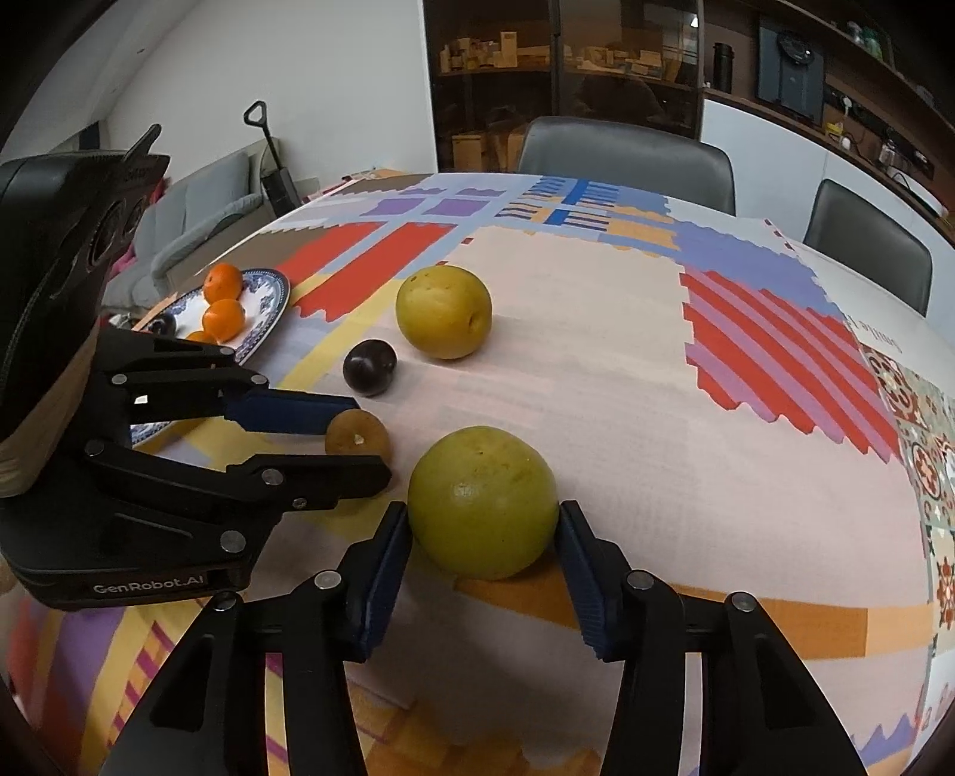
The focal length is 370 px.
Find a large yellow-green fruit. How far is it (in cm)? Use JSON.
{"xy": [482, 494], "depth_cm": 9.3}
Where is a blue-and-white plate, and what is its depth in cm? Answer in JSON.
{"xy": [263, 297], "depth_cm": 24.8}
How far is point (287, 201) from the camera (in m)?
1.473
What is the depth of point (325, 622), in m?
0.062
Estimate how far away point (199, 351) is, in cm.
12.3
